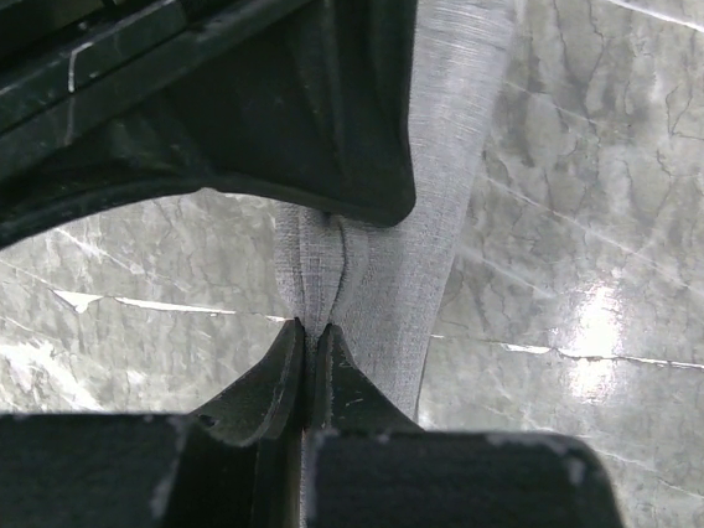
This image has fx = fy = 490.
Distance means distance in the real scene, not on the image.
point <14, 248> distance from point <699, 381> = 31.6cm
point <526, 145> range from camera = 19.0cm
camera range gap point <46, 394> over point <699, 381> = 6.3cm
